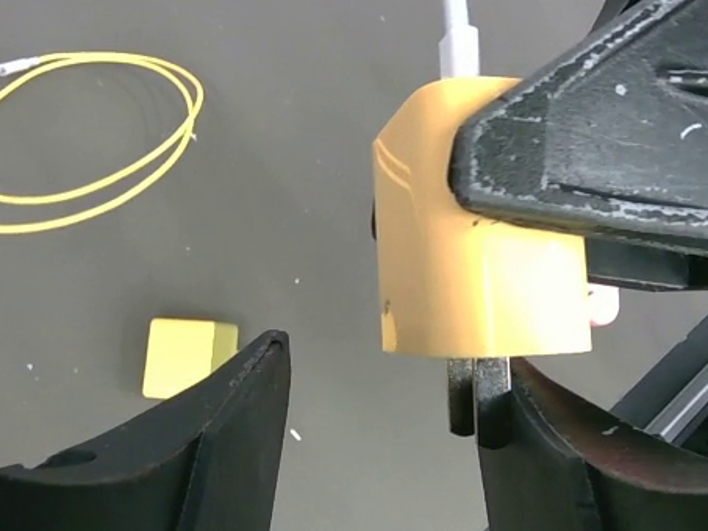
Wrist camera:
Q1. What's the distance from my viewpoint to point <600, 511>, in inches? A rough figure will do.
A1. 2 in.

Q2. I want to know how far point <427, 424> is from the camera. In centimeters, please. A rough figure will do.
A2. 38 cm.

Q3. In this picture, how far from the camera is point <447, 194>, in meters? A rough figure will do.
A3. 0.09 m.

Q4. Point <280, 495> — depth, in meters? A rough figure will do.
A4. 0.34 m.

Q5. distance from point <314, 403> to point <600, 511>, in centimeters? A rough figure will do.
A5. 31 cm.

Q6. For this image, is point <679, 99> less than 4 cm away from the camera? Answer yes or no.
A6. No.

